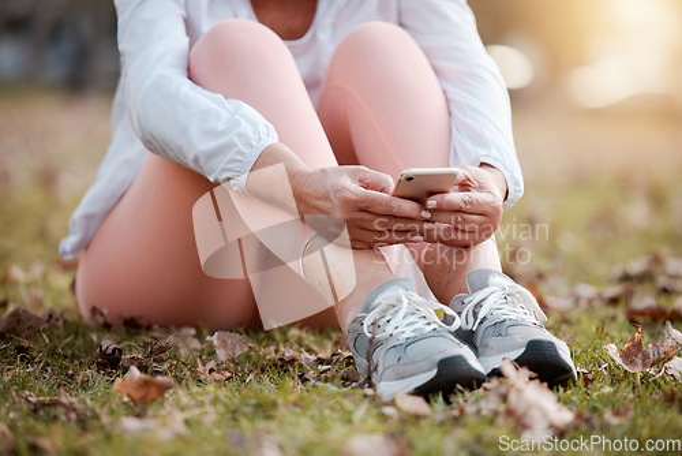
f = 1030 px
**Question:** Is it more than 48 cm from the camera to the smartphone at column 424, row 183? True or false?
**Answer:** true

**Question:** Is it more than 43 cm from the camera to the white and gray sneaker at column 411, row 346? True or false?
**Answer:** true

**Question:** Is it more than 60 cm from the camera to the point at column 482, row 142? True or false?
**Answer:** true

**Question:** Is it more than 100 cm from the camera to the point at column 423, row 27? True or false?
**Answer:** true

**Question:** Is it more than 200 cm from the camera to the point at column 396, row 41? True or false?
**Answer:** false

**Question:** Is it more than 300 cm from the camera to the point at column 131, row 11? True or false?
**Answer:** false

